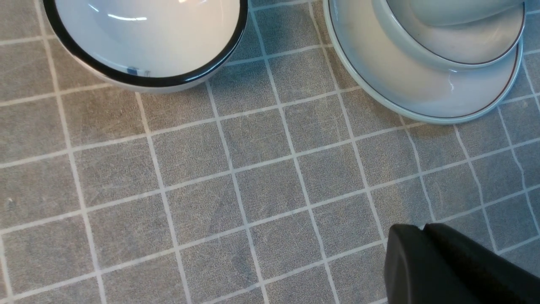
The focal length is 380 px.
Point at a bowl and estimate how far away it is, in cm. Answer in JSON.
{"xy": [154, 45], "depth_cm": 24.4}
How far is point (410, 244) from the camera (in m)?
0.102
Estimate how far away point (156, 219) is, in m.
0.250
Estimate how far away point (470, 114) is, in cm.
30.5
